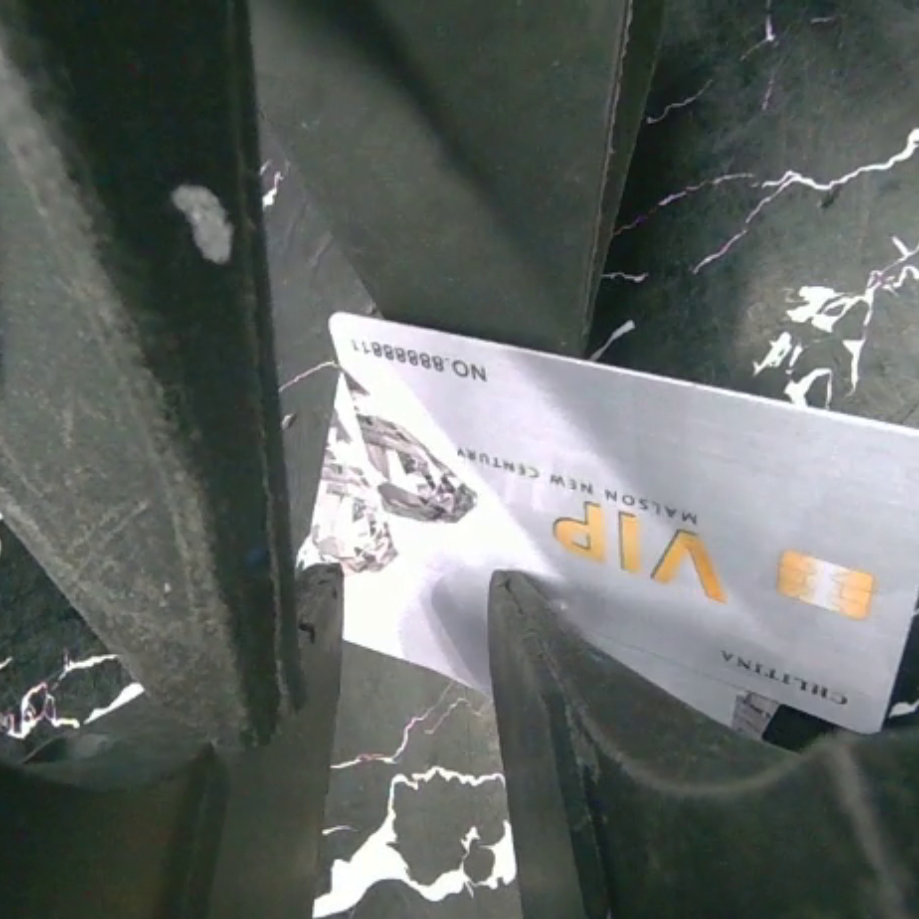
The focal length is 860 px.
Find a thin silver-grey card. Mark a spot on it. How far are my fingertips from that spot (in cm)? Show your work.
Where the fingertips would meet: pixel (412, 588), depth ≈ 14.9 cm
Thin silver-grey card: pixel (719, 516), depth ≈ 13.2 cm
Forward = object depth - fingertip depth = 13.2 - 14.9 = -1.7 cm
Right of the fingertips ≈ 4.8 cm
Down from the fingertips ≈ -1.3 cm
Total distance = √(forward² + right² + down²) = √((-1.7)² + 4.8² + (-1.3)²) = 5.3 cm
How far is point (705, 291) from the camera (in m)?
0.142
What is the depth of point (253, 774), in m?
0.076
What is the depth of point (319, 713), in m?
0.117
